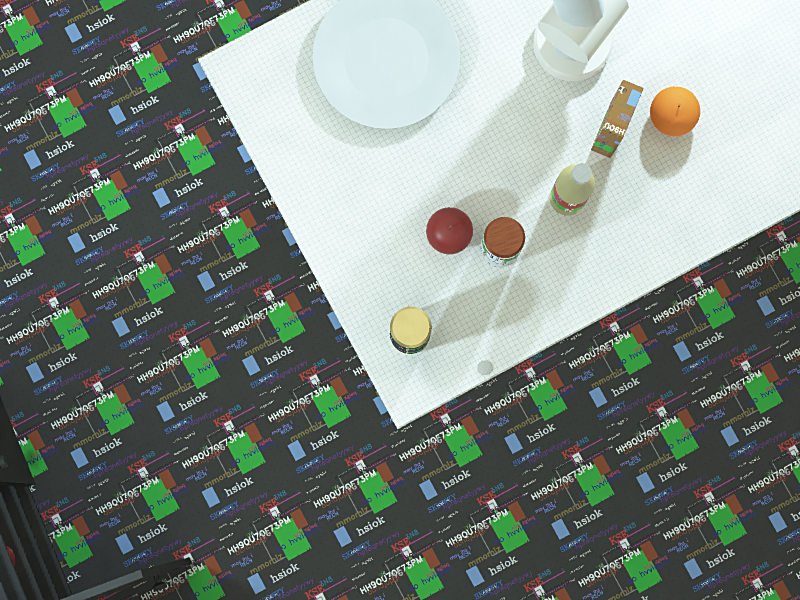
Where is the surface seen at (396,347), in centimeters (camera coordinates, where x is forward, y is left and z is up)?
(303.1, 0.6, -7.7)

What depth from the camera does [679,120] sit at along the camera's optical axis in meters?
3.03

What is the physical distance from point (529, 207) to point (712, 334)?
0.96m

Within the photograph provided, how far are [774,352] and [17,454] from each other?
1.58 m

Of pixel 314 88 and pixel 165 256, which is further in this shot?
pixel 165 256

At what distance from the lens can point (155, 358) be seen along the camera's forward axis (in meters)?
3.90

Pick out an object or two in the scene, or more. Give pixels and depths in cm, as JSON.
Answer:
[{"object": "bottle", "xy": [572, 189], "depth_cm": 291.8}]

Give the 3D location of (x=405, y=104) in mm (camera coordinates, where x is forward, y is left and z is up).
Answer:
(3097, -9, 323)

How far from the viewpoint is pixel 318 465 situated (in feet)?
12.73

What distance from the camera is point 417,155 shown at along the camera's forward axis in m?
3.10

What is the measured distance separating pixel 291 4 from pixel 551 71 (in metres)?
1.05

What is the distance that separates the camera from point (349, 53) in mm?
3111

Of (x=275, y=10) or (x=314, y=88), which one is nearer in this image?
(x=314, y=88)

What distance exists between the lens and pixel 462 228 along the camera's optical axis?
118.74 inches

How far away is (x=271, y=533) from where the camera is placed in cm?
386.5

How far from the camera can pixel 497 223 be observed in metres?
2.96

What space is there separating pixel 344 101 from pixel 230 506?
1.12 metres
